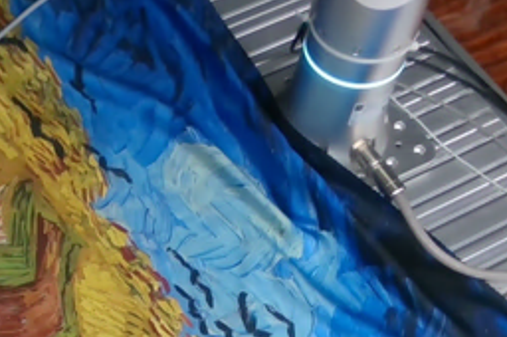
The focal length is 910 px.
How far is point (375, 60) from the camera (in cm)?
104.3
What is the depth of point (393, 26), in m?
0.999
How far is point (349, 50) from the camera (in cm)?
103.7
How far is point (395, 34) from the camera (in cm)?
101.1
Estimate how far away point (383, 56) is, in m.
1.039
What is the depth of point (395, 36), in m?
1.014
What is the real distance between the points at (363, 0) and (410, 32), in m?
0.086
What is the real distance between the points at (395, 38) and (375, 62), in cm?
3.8
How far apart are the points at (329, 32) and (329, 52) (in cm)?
2.7
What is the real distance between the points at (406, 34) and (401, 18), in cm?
3.7
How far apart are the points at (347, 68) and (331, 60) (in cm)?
2.1
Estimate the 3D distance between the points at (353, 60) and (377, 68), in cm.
3.2
